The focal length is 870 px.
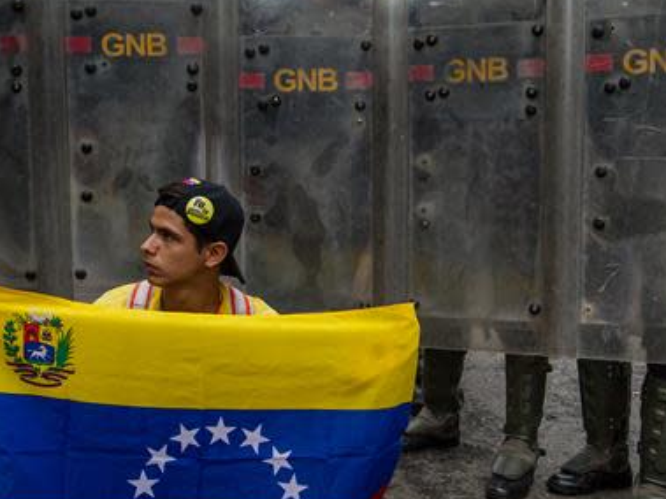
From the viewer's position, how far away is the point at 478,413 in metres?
5.17

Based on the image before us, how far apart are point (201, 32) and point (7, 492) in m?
2.13

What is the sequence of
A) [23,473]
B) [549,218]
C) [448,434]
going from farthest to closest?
[448,434] → [549,218] → [23,473]

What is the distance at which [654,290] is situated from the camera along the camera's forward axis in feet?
11.4

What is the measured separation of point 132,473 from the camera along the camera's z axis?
102 inches

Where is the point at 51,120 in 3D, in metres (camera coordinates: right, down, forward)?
(-1.22, -0.56, 3.80)

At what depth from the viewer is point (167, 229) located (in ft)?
9.39

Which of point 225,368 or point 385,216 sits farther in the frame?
point 385,216

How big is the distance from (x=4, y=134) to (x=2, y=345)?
1.57 metres

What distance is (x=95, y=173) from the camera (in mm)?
3847

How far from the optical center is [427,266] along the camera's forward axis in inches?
151

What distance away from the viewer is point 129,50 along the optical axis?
378cm

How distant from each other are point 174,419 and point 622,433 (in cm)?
230

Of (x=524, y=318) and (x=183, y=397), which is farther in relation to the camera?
(x=524, y=318)

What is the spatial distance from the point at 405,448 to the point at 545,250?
1.36 m

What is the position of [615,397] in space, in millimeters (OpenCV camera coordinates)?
(1272, 666, 3903)

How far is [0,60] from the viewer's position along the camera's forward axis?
12.4ft

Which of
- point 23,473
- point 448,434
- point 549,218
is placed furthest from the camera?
point 448,434

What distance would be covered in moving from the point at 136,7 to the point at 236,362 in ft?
6.30

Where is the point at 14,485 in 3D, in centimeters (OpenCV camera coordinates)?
(-91, 68, 253)

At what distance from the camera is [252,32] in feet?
12.5

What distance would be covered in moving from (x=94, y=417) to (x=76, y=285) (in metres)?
1.45
